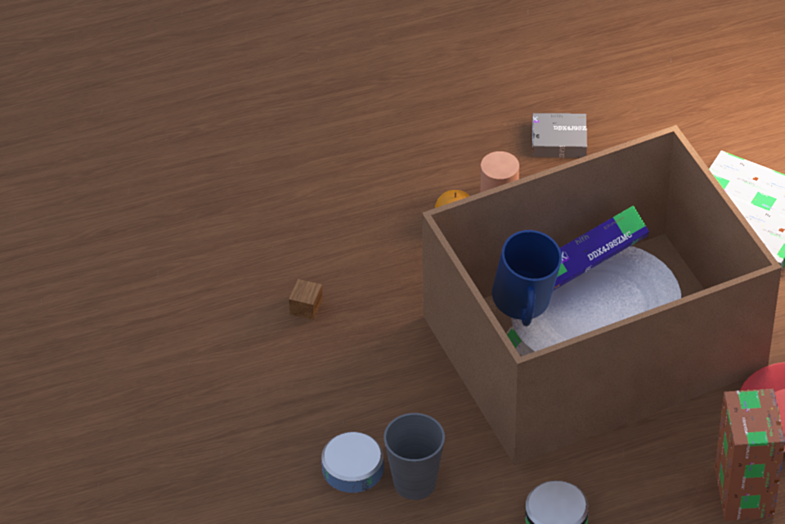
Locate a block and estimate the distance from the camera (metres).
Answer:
(306,299), 3.869 metres

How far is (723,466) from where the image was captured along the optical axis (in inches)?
142.49

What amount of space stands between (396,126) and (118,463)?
0.755m

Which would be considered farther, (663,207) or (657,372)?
(663,207)

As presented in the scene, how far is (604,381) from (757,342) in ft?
0.805

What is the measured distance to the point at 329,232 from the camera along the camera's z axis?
4.001 meters

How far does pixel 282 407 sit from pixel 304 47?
729 millimetres

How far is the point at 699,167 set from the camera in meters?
3.778

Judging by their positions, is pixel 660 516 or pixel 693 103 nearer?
pixel 660 516

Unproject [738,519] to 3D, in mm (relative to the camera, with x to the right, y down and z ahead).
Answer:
(469, 349, 3637)

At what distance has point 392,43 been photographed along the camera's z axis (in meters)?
4.269

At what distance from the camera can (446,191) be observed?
3984 mm

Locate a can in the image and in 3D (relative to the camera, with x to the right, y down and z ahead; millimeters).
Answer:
(352, 462), at (-54, 273, 3670)

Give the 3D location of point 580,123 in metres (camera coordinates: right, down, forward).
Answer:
(0.287, -0.212, 4.109)

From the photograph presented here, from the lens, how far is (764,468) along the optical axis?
11.664 ft

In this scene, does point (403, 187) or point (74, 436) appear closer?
point (74, 436)

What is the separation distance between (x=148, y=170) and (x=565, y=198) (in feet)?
2.217

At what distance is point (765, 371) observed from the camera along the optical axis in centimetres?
378.8

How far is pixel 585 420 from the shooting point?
370.4cm
